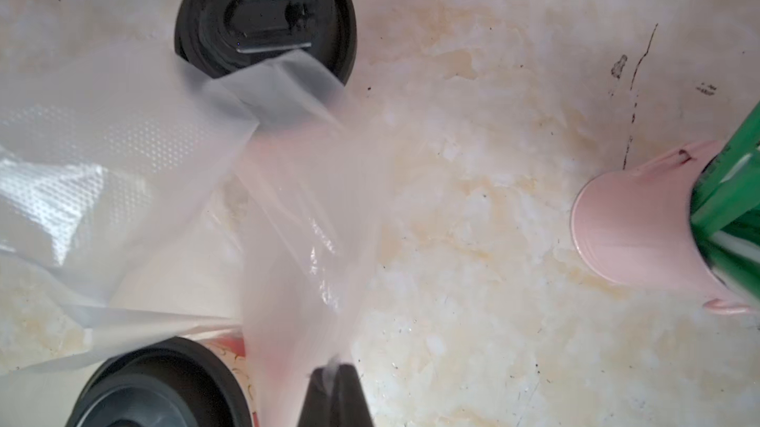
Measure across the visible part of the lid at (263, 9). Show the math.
True size ≈ 8.1 cm
Endpoints: (181, 6), (354, 13)
Apparent size = √((354 - 181)² + (13 - 6)²) = 173 px
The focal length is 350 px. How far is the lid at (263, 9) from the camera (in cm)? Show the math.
Distance = focal length × true size / apparent size = 350 × 8.1 / 173 = 16.4 cm
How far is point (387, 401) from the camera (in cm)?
30.8
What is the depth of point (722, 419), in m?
0.29
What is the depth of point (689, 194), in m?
0.20
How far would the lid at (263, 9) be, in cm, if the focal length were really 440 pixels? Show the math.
Distance = focal length × true size / apparent size = 440 × 8.1 / 173 = 20.6 cm
